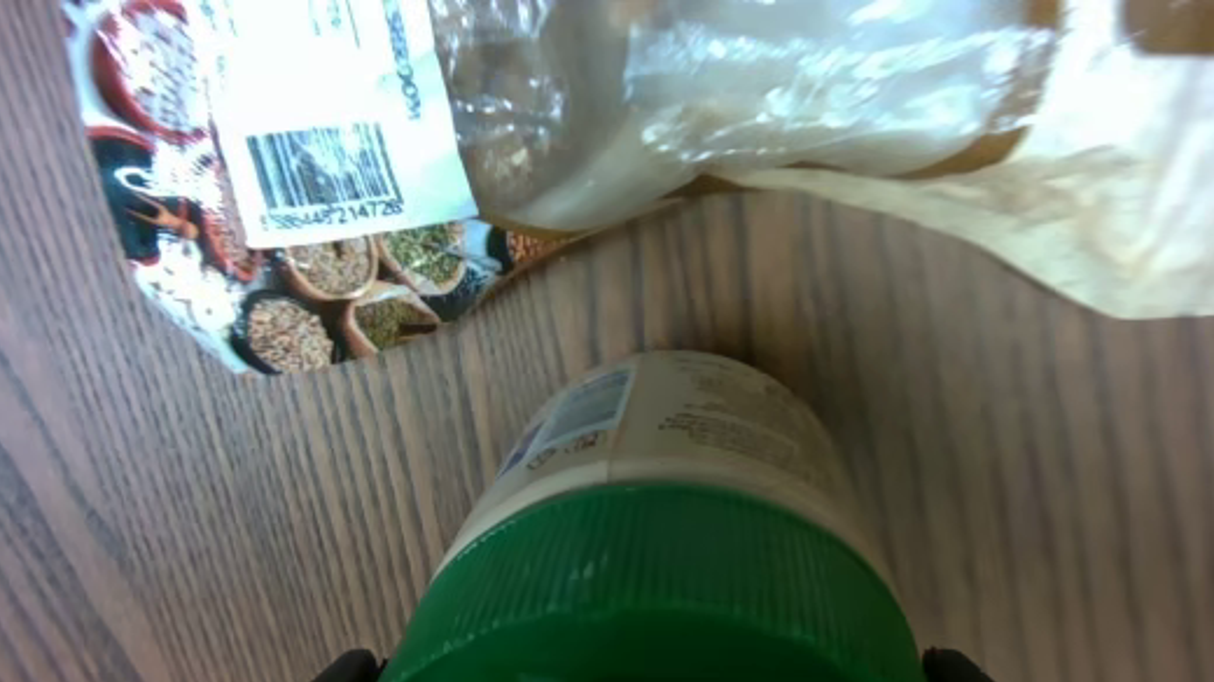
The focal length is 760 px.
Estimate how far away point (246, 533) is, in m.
0.173
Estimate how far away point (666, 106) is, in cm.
12.3
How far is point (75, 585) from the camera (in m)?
0.178
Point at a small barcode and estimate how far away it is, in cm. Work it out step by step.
Pixel: (321, 164)
Endpoints: (320, 129), (327, 204)
Size in the image = sqrt((327 - 320)^2 + (204 - 129)^2) = 75 px
True size: about 1.1 cm
Distance = focal length * true size / size in the image = 760 * 1.1 / 75 = 11.1 cm
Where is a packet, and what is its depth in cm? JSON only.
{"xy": [1119, 138], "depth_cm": 11.6}
